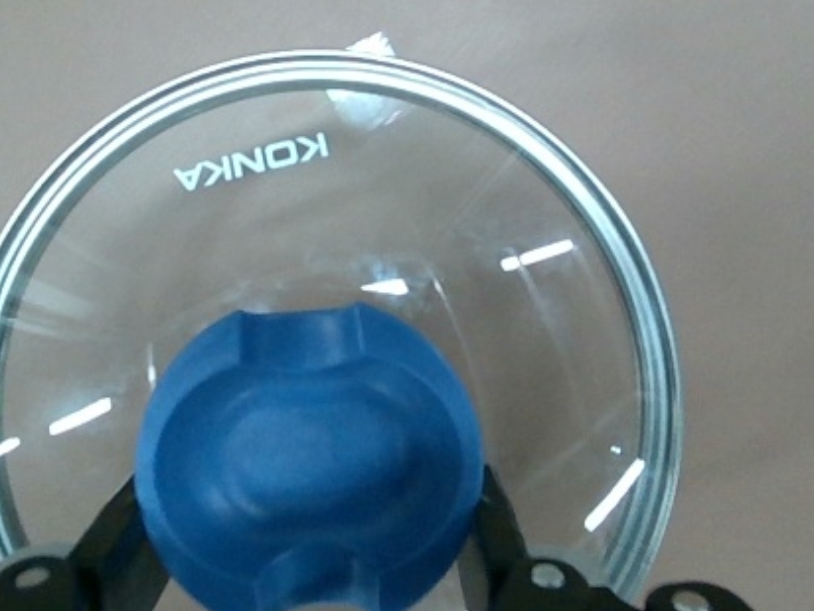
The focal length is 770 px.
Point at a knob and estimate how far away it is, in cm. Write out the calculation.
Location: (307, 463)
Edge pixels: (135, 482), (483, 454)
Size in pixels = √((483 − 135)² + (482 − 454)²) = 349 px
True size ≈ 6.2 cm
Distance = focal length × true size ÷ size in pixels = 770 × 6.2 ÷ 349 = 13.7 cm
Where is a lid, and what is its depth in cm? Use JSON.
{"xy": [319, 190], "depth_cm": 28.6}
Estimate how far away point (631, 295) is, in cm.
18.3
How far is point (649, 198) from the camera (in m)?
0.284
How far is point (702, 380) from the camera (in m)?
0.288
